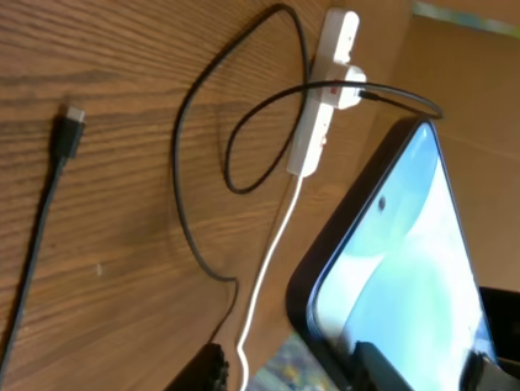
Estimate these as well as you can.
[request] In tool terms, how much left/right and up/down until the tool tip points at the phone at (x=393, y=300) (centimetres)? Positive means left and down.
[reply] [-3.5, -0.1]
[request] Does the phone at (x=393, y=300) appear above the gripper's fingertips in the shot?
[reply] yes
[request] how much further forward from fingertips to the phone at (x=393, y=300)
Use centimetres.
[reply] 2.4
